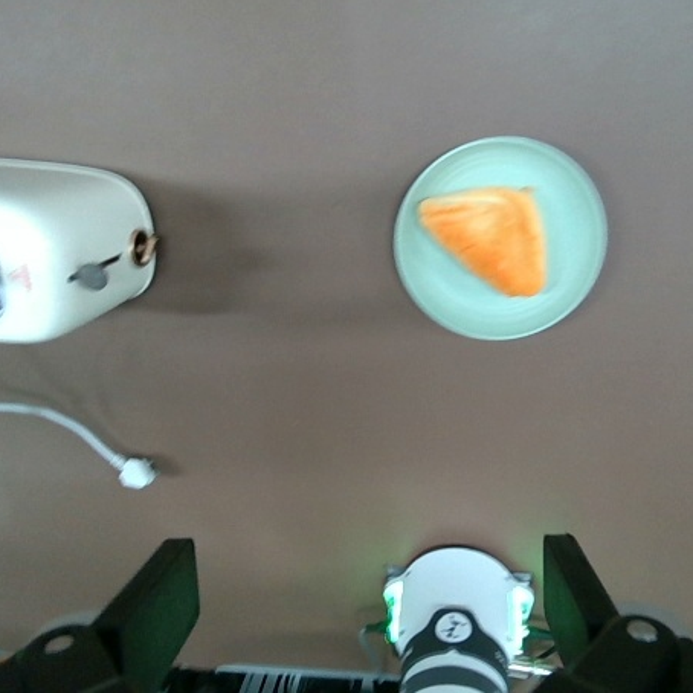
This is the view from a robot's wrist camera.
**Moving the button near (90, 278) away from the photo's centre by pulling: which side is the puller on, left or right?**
Left

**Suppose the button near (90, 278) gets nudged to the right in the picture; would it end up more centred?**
Yes

